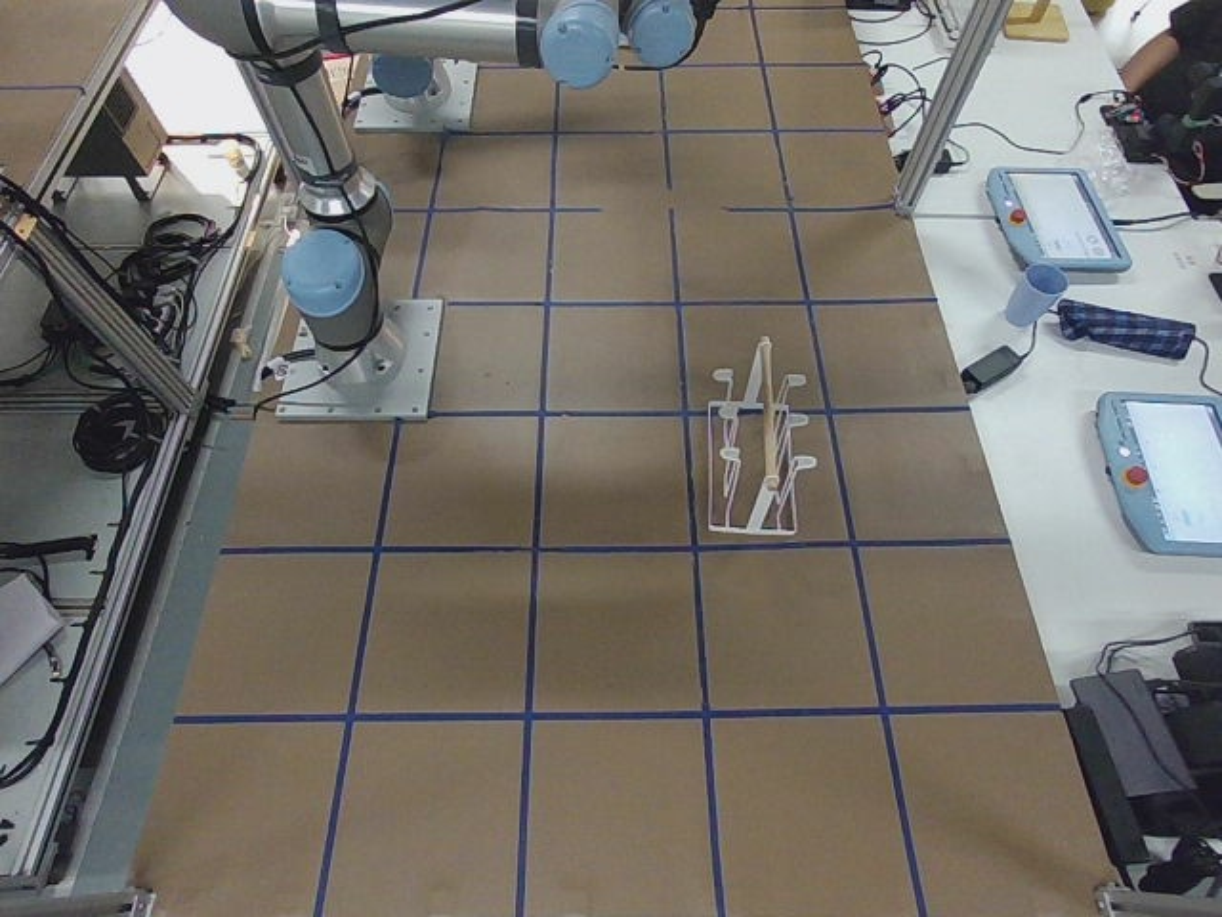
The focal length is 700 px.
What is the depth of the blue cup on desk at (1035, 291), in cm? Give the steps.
Edge pixels: (1013, 318), (1057, 264)
Actual size ≈ 12.7 cm
Apparent size = √((1057 - 1013)² + (318 - 264)²) = 70 px
Distance = focal length × actual size / apparent size = 700 × 12.7 / 70 = 127.0 cm
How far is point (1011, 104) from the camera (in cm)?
170.6
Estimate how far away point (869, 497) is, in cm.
109.7
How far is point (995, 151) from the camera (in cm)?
162.1
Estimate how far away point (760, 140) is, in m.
1.520
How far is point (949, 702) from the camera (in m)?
0.951
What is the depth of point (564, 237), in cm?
138.2
